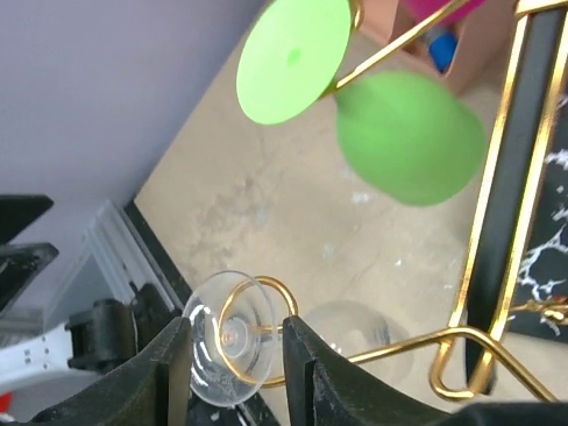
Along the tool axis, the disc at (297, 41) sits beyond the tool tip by 15.9 cm.
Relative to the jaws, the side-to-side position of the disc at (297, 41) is 3.1 cm to the right.
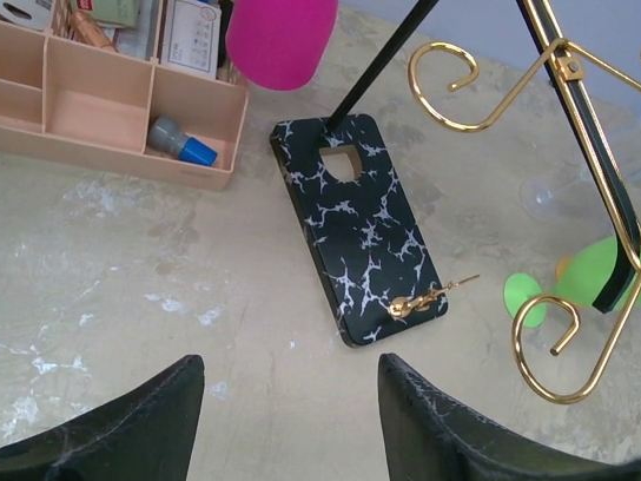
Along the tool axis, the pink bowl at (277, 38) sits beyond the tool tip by 28.4 cm.
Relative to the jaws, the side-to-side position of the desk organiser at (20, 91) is 23.1 cm to the left.
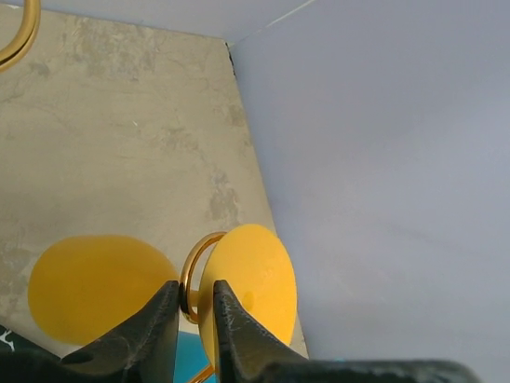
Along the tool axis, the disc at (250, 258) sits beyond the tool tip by 2.4 cm.
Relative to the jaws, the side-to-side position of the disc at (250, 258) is 2.5 cm to the right.
